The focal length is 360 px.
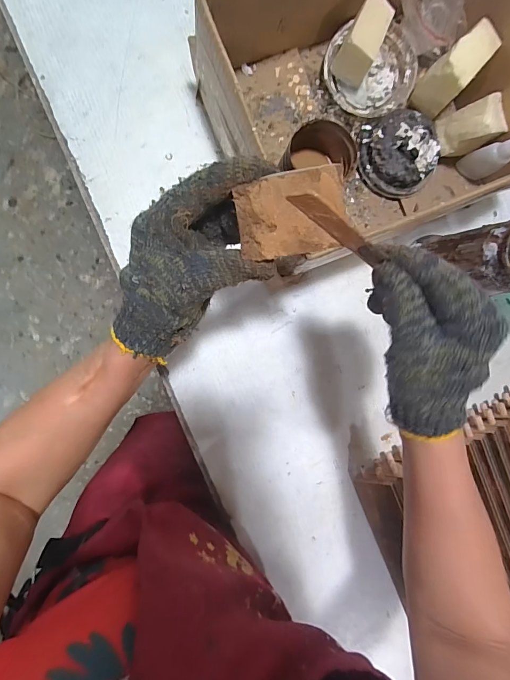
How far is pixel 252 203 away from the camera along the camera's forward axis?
0.230 meters

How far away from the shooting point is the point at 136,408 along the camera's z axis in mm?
1240

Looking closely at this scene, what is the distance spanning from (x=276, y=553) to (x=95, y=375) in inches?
13.21

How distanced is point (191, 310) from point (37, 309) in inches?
45.64

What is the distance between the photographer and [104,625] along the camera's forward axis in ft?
0.599

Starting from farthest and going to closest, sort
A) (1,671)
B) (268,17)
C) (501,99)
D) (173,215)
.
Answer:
(501,99) > (268,17) > (173,215) > (1,671)

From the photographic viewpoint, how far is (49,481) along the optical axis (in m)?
0.288

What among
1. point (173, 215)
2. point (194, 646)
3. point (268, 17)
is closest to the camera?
point (194, 646)

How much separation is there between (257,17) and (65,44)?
0.216 metres

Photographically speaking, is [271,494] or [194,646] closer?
[194,646]

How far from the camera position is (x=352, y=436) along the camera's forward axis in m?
0.467

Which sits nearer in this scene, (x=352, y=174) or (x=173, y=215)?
(x=173, y=215)

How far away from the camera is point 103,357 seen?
0.280 meters

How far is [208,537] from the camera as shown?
13.37 inches

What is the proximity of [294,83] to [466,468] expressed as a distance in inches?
17.41

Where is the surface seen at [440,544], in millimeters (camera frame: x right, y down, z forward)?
(143, 158, 280)

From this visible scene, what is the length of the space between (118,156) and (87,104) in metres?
0.065

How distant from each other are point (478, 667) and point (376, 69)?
58.4 cm

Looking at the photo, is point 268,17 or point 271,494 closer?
point 268,17

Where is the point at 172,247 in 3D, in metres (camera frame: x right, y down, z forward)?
(-0.056, -0.063, 0.247)

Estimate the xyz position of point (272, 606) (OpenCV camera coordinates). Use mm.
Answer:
(15, 240, 327)

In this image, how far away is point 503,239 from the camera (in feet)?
1.107

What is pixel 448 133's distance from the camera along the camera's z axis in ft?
1.388
